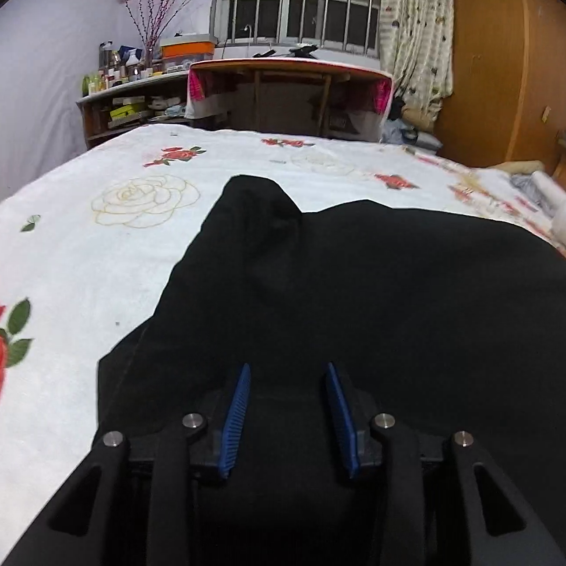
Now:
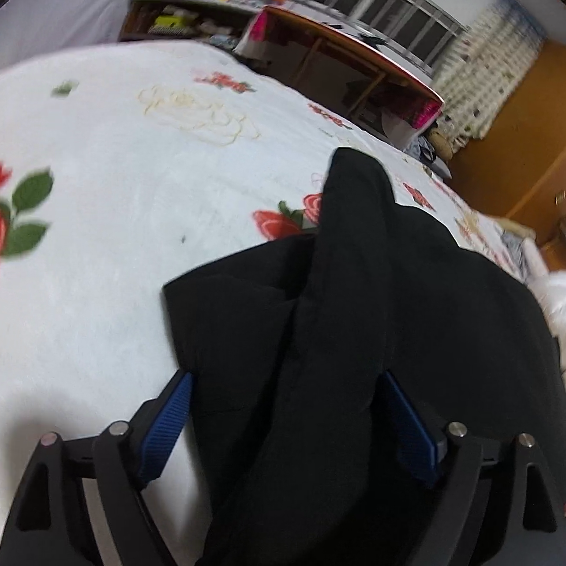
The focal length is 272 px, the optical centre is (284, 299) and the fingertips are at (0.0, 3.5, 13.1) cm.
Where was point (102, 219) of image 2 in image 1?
[63, 324]
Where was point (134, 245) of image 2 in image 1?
[83, 338]
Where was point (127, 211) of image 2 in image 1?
[80, 313]
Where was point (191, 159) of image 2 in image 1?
[130, 249]
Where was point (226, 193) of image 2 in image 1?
[158, 269]
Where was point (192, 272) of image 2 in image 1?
[114, 348]
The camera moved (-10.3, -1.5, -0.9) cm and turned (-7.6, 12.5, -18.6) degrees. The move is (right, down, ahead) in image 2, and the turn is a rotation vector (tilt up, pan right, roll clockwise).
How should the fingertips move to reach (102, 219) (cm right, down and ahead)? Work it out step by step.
Same point in image 1: (63, 324)
Lens distortion: too large to triangulate
Depth ~ 13.8 cm
Right of the camera ~ -11.5 cm
Down from the camera ~ -5.0 cm
From the fingertips = (right, down, depth) - fingertips = (-11.5, -5.0, 13.8) - (0.0, 3.5, 13.1) = (-11.5, -8.5, 0.7) cm
Between the fingers? no
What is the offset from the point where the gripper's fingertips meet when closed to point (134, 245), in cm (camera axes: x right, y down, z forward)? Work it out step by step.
Same point in image 1: (83, 338)
Lens distortion: too large to triangulate
Depth ~ 14.2 cm
Right of the camera ~ -8.9 cm
Down from the camera ~ -3.2 cm
From the fingertips = (right, down, depth) - fingertips = (-8.9, -3.2, 14.2) - (0.0, 3.5, 13.1) = (-8.9, -6.7, 1.1) cm
Between the fingers? no
